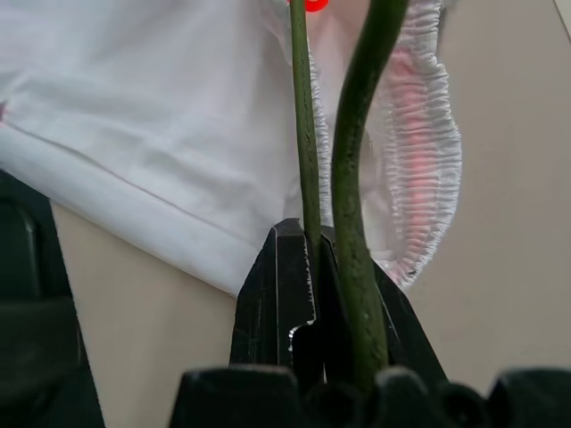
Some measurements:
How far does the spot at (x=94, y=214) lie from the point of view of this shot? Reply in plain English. It's about 162 mm away.
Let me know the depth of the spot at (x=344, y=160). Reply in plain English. Somewhere near 65 mm.
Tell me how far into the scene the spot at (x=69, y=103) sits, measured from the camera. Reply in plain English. About 167 mm from the camera.
